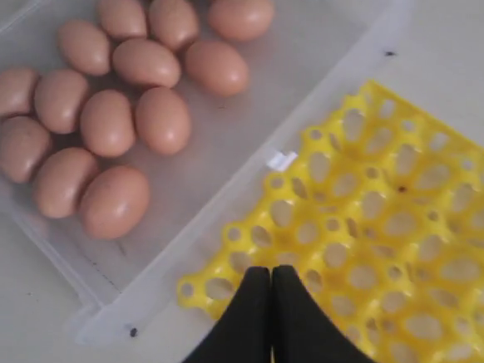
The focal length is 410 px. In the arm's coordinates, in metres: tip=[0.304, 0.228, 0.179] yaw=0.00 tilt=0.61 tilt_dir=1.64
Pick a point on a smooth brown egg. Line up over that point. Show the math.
Smooth brown egg: pixel (61, 91)
Spot straight below the gripper: (274, 293)
Gap right in the picture: about -0.164 m
Gap up in the picture: about 0.149 m
Picture right, in the arm's axes = (cos(yaw), sin(yaw)) = (cos(0.00), sin(0.00)) = (1.000, 0.000)
Picture up, in the arm's axes = (-sin(yaw), cos(yaw)) = (0.000, 1.000)
Move = gap right * picture right + gap up * picture up = -0.164 * (1.000, 0.000) + 0.149 * (0.000, 1.000) = (-0.164, 0.149) m
Goal = tip + move = (0.304, 0.228) + (-0.164, 0.149) = (0.140, 0.377) m
Length of the move = sqrt((-0.164)^2 + 0.149^2) = 0.222 m
Lined up to begin with (within 0.02 m)? 0.222 >= 0.02, so no
